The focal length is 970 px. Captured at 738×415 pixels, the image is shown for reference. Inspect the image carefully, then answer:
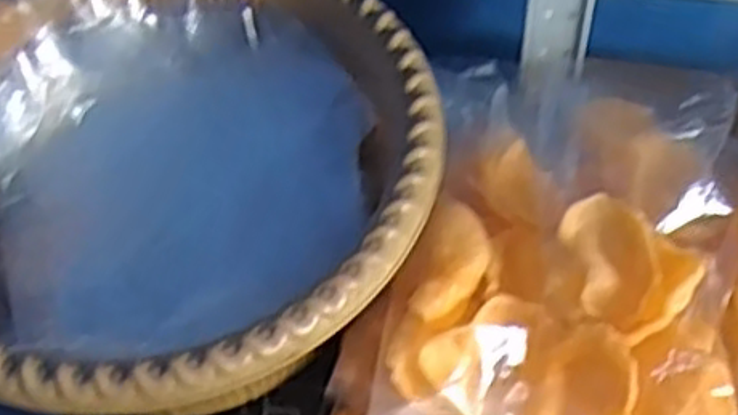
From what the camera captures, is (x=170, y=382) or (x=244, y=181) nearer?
(x=170, y=382)

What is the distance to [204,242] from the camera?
484mm

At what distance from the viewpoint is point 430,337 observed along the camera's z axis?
42.4cm

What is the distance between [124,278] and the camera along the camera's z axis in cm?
47.2

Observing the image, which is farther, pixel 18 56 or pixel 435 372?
pixel 18 56

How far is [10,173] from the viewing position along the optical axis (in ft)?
1.718

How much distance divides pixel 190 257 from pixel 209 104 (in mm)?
96

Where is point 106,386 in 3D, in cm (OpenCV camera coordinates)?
(-10.3, 7.0, 38.3)

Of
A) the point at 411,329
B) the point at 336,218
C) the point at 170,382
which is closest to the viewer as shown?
the point at 170,382

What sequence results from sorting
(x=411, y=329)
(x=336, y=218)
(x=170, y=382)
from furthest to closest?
(x=336, y=218)
(x=411, y=329)
(x=170, y=382)

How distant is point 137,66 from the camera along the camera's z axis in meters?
0.537

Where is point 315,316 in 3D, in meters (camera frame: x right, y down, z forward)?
(-0.022, 0.044, 0.396)

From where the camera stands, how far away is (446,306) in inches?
16.77

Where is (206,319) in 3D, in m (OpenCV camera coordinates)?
(-0.076, 0.052, 0.456)

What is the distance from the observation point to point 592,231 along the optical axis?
431 mm

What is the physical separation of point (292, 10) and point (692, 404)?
28.3cm

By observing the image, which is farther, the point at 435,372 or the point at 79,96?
the point at 79,96

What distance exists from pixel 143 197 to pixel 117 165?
0.028m

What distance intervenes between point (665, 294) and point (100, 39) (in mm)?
323

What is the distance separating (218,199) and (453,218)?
0.430 feet

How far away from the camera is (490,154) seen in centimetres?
47.3

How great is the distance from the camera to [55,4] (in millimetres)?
517

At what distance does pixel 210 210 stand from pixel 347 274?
0.122 metres
